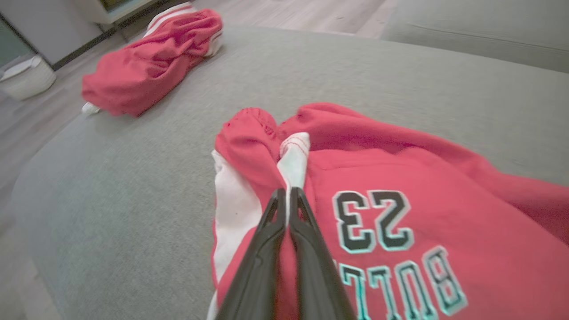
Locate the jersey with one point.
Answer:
[400, 214]

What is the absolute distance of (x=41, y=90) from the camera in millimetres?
1414

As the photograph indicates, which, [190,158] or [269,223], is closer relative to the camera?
[269,223]

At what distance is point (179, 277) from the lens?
168 mm

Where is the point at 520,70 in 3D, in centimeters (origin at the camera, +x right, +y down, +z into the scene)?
(25.0, -11.5, 21.9)

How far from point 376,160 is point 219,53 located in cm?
32.7

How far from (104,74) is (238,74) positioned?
0.16 m

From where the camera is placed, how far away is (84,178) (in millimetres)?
255

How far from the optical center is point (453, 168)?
13.1cm

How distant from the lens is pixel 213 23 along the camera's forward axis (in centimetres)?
33.2

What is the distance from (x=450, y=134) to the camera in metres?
0.18

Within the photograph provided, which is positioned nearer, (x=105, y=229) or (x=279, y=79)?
(x=105, y=229)

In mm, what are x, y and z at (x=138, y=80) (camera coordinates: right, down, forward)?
(-174, -117, 257)

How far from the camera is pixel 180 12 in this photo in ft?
1.01

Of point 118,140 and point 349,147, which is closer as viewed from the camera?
point 349,147

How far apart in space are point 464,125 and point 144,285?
0.30m

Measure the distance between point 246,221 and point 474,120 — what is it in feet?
0.68

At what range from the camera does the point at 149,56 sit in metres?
0.27
